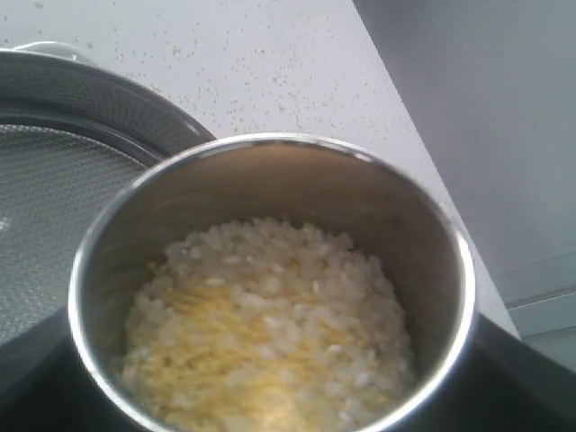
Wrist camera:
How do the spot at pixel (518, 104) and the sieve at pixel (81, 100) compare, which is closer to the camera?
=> The sieve at pixel (81, 100)
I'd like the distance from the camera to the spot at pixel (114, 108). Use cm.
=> Approx. 24.7 centimeters
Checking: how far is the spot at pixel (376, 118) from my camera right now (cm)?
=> Approx. 48.0 centimeters
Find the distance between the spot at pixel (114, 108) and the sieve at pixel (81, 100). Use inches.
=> Approx. 0.7 inches
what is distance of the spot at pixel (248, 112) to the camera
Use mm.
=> Approx. 366 millimeters
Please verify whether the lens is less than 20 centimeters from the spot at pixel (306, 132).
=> No
